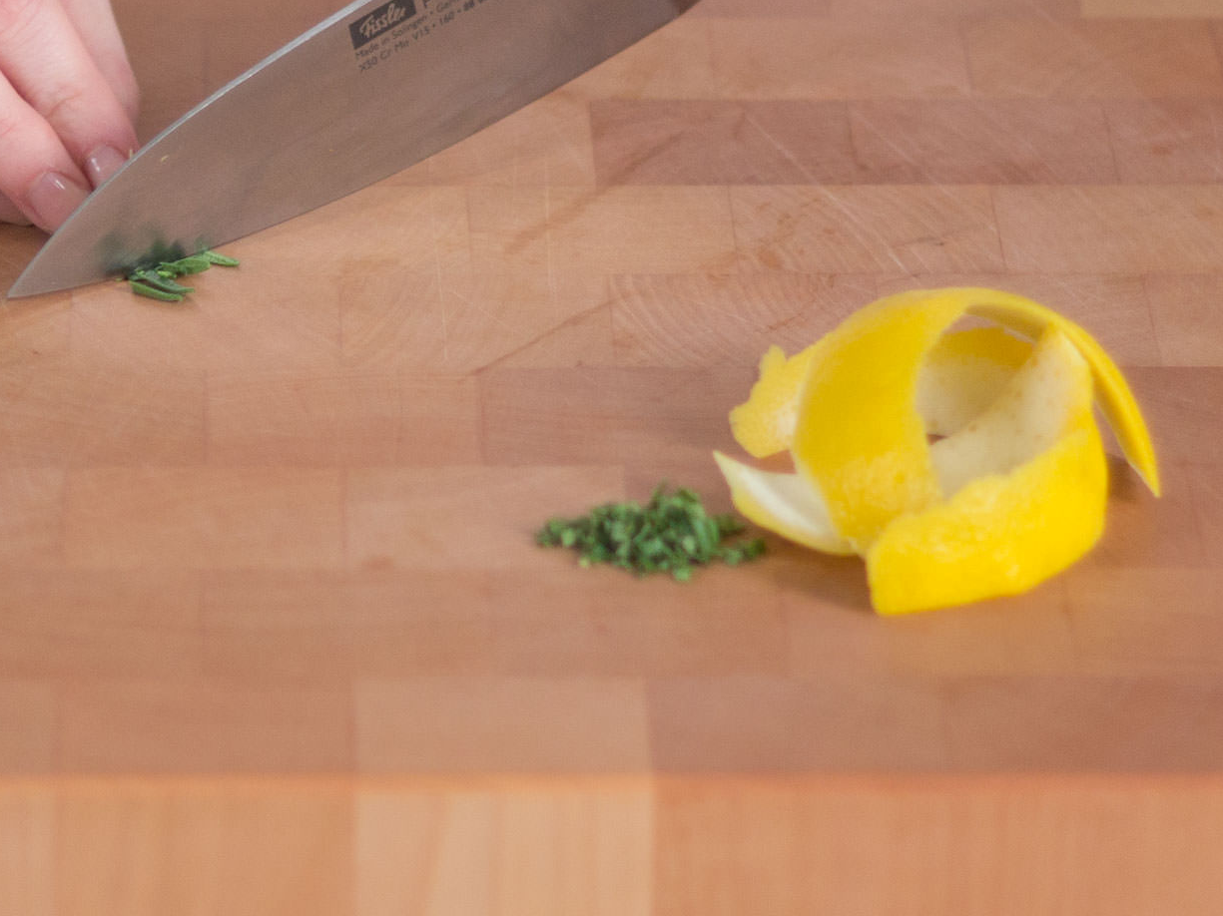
What's the depth of pixel x=95, y=345 in this frame? Use inches. Number only.
27.5

What's the z-distance of the pile of minced herb at x=654, y=535 from the camera? Use inches. Number only.
25.7

The chef knife at x=470, y=17 is how far from the camera? Use inches. Number only.
28.3

Checking: how far is the lemon peel at x=940, y=444 from my camera right now? Use inches. Number only.
26.1

Under 51 inches from the camera, pixel x=947, y=127? (Y/N)
Y

Estimate depth: pixel x=59, y=312. Use inches. Number only.
27.9

